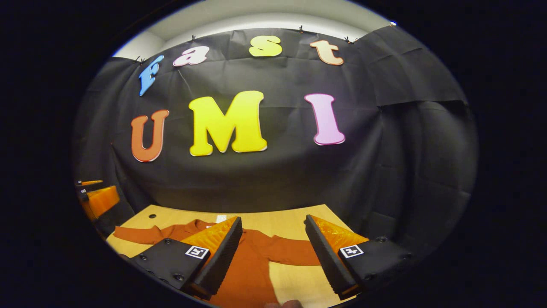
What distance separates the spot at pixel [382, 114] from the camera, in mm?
677 millimetres or so.
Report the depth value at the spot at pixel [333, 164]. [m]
The spot at pixel [333, 164] sits about 0.669 metres away.
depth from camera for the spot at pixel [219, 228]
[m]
It's about 0.106 metres away.
